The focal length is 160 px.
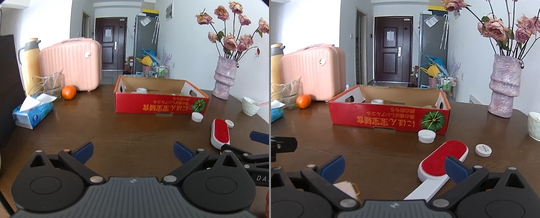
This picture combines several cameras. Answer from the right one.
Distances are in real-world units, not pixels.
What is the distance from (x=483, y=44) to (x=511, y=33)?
0.894 m

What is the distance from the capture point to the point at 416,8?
4013 mm

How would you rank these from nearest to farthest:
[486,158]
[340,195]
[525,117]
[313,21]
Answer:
[340,195] → [486,158] → [525,117] → [313,21]

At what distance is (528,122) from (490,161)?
0.866ft

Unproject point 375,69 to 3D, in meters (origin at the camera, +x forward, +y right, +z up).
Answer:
(4.773, -0.919, 1.259)

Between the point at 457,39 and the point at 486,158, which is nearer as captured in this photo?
the point at 486,158

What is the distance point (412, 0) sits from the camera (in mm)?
3746

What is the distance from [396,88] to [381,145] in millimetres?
301

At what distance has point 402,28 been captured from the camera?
14.079 ft

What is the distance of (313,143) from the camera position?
321 mm

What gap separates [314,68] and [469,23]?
1.654 meters

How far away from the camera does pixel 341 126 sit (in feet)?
1.352

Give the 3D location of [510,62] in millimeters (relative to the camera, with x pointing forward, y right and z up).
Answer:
(463, 383, 176)

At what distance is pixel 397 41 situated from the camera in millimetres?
4452

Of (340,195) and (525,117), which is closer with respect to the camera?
(340,195)

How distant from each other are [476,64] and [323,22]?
8.851 ft

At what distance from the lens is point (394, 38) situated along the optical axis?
4421mm

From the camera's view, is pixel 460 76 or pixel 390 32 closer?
pixel 460 76

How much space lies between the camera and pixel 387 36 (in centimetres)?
440.7

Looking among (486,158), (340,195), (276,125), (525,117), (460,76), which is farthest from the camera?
(460,76)

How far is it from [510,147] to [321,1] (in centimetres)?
343.2

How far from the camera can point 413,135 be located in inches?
15.38

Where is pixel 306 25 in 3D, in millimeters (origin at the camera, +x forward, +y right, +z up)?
(2352, -1927, 1735)
